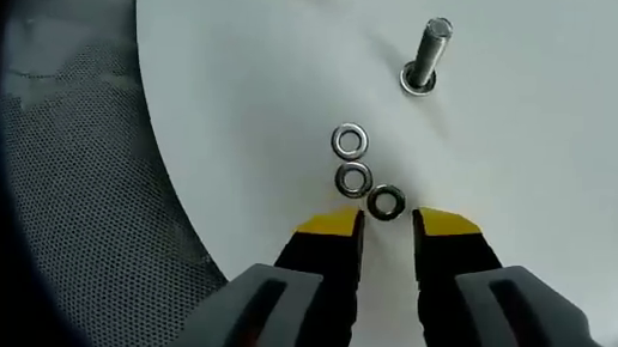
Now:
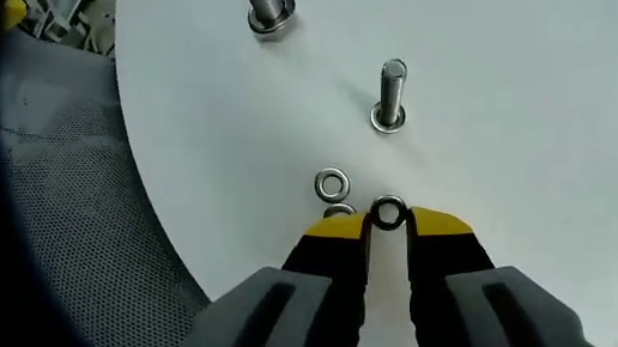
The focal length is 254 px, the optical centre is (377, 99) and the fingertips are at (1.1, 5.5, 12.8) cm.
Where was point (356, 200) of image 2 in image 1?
[373, 160]
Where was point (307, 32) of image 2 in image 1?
out of view
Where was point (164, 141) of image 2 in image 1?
[179, 84]
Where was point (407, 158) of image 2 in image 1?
[432, 125]
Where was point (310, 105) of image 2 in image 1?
[338, 57]
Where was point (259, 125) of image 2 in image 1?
[281, 72]
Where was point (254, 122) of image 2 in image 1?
[276, 69]
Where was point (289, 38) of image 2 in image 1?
out of view
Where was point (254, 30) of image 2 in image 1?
out of view
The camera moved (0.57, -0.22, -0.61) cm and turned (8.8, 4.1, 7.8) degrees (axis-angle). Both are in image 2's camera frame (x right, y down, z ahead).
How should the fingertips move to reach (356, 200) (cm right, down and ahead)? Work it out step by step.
Match in image 1: (373, 160)
Lens distortion: small
Corrected for the turn = (373, 160) rotated by (-8.8, -4.1, -7.8) degrees = (366, 205)
Disparity in x = 366 − 356 = 10 px
Pixels from centre = 366 − 377 = -11 px
Depth = (focal length × move right − pixels from centre × move ahead) / disparity = (254 × 0.57 − (-11) × (-0.61)) / 10 = (144.78 − 6.71) / 10 = 138.07 / 10 = 13.8 cm
Right of the camera ≈ -1.2 cm
Down from the camera ≈ 5.9 cm
From the fingertips = (right, down, depth) − fingertips = (-1.2, 5.9, 13.8) − (1.1, 5.5, 12.8) = (-2.3, 0.4, 1.0) cm
Between the fingers? maybe
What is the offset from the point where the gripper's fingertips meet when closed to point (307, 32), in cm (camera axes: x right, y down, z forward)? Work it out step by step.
Match in image 1: out of view, so can't triangulate
Estimated depth ≈ 17.1 cm
Right of the camera ≈ -5.0 cm
Down from the camera ≈ -4.7 cm
From the fingertips = (right, down, depth) − fingertips = (-5.0, -4.7, 17.1) − (1.1, 5.5, 12.8) = (-6.1, -10.2, 4.3) cm
Between the fingers? no
